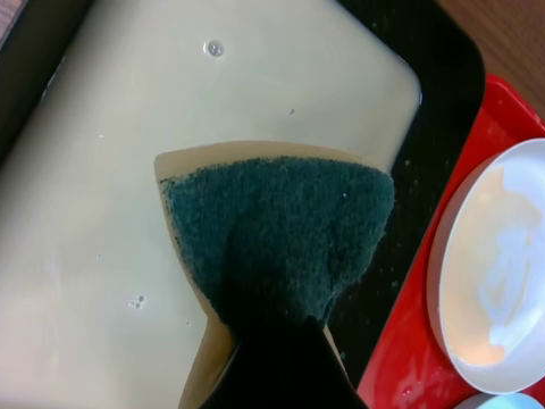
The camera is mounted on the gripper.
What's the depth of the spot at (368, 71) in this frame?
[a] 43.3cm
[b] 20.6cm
[b]
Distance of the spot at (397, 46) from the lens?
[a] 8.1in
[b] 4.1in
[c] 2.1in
[a]
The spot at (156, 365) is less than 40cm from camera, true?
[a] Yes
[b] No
[a]
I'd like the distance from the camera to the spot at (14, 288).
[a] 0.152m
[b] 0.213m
[a]
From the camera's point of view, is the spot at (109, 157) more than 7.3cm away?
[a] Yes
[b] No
[a]
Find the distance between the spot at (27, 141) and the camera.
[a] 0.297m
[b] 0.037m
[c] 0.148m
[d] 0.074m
[c]
